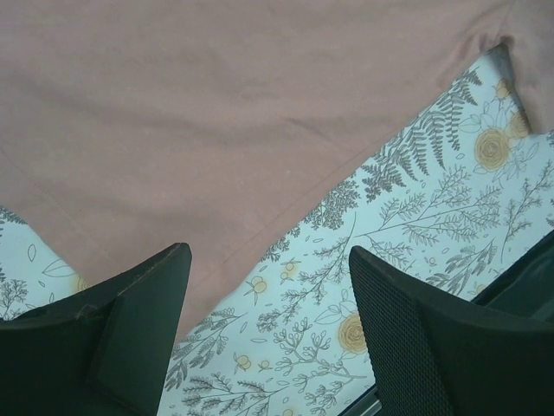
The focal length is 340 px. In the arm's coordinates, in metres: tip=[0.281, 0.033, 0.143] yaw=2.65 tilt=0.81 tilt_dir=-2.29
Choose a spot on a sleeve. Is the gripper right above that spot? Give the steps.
Sleeve: pixel (528, 26)
Spot straight below the gripper: (233, 219)
Error right in the picture ≈ 0.278 m
Error up in the picture ≈ 0.175 m
Picture right, in the arm's axes = (cos(yaw), sin(yaw)) = (cos(2.65), sin(2.65)) = (-0.882, 0.472)
Picture up, in the arm's axes = (-sin(yaw), cos(yaw)) = (-0.472, -0.882)
Move = error right × picture right + error up × picture up = 0.278 × (-0.882, 0.472) + 0.175 × (-0.472, -0.882) = (-0.328, -0.023) m
Goal = tip + move = (0.281, 0.033) + (-0.328, -0.023) = (-0.047, 0.010) m
Distance to move = √((-0.328)² + (-0.023)²) = 0.329 m
Lined up (within 0.02 m)? 0.329 ≥ 0.02, so no
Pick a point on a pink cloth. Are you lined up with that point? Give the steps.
Pink cloth: pixel (164, 121)
Spot straight below the gripper: (233, 219)
Error right in the picture ≈ -0.051 m
Error up in the picture ≈ 0.076 m
Picture right, in the arm's axes = (cos(yaw), sin(yaw)) = (cos(2.65), sin(2.65)) = (-0.882, 0.472)
Picture up, in the arm's axes = (-sin(yaw), cos(yaw)) = (-0.472, -0.882)
Move = error right × picture right + error up × picture up = -0.051 × (-0.882, 0.472) + 0.076 × (-0.472, -0.882) = (0.009, -0.091) m
Goal = tip + move = (0.281, 0.033) + (0.009, -0.091) = (0.290, -0.058) m
Distance to move = √(0.009² + (-0.091)²) = 0.091 m
Lined up (within 0.02 m)? 0.091 ≥ 0.02, so no
